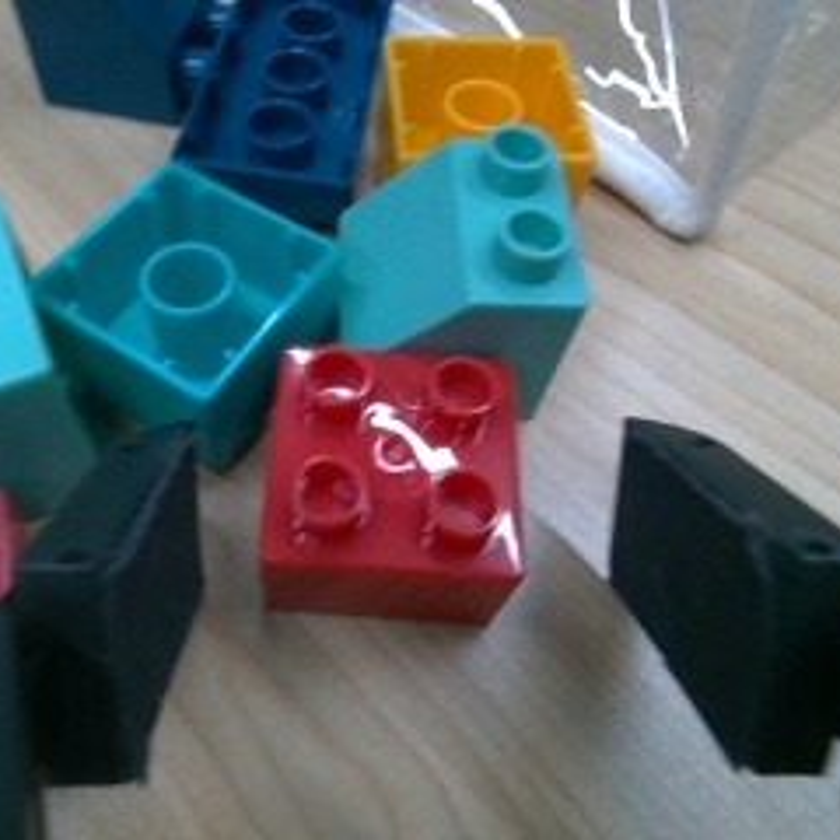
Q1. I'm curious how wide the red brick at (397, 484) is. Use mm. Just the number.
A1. 31

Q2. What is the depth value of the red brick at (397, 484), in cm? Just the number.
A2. 9.5

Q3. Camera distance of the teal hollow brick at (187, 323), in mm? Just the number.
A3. 104

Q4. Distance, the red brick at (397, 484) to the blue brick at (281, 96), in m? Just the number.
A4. 0.085

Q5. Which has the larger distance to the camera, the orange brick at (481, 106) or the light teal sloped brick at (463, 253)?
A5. orange brick

